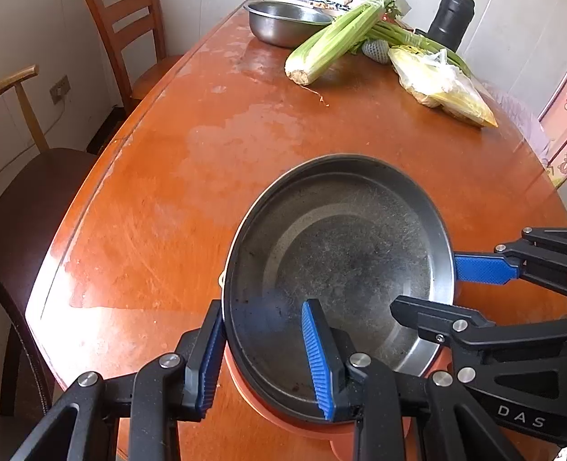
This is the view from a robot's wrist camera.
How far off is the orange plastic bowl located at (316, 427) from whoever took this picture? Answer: 4.3 in
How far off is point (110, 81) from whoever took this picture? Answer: 39.5 in
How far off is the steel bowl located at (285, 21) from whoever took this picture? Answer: 13.6 in
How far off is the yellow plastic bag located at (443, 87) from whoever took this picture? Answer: 13.4 in
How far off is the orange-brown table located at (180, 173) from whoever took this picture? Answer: 8.5 in
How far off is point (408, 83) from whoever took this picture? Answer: 15.0 in
